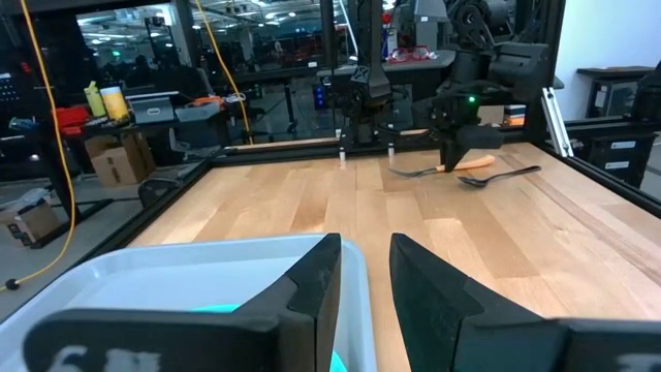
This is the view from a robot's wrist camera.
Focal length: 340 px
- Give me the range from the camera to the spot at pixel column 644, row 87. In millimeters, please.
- 719 mm
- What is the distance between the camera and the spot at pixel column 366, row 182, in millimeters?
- 643 mm
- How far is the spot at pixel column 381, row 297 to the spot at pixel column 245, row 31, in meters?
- 3.793 m
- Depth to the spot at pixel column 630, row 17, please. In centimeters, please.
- 316.1 cm
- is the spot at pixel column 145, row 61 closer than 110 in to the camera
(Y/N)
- N
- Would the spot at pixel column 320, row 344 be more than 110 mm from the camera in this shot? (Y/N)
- N
